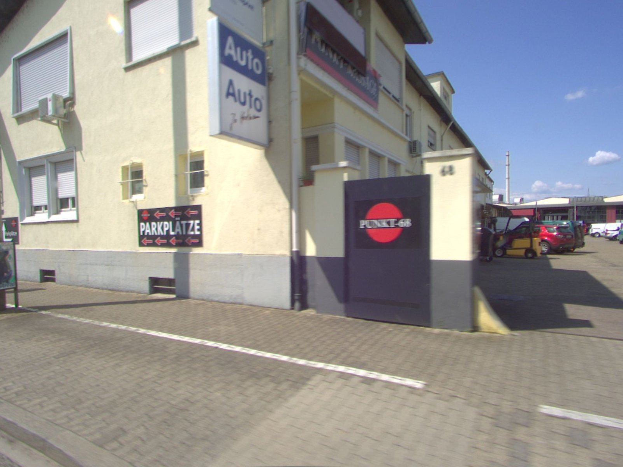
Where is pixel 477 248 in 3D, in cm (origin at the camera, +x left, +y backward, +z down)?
(-233, -548, 21)

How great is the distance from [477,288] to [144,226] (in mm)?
6700

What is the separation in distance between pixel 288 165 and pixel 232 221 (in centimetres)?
154

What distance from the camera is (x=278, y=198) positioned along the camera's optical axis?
21.5ft

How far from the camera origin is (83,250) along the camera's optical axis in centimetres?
947

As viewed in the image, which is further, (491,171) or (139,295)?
(491,171)

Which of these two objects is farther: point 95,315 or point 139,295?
point 139,295

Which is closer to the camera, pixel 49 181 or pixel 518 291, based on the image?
pixel 518 291

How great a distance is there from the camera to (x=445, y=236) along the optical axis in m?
5.20

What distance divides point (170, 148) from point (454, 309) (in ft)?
20.2

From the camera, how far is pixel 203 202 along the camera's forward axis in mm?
7430

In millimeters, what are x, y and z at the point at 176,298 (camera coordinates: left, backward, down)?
(2762, -7643, 1279)

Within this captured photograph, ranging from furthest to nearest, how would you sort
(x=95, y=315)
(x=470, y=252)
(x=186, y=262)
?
(x=186, y=262), (x=95, y=315), (x=470, y=252)

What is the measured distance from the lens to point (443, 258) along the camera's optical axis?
17.1 ft

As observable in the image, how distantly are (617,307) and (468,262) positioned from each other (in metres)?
4.13

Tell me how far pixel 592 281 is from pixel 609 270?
4762 mm

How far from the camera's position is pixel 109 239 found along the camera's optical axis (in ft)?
29.5

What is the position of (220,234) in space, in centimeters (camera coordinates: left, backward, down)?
(175, -723, 2)

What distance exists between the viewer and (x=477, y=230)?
16.8ft

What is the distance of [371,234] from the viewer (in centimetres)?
567

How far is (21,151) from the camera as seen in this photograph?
433 inches

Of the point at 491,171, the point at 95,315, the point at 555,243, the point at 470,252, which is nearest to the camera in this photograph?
the point at 470,252

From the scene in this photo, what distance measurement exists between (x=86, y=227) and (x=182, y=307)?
4484 millimetres
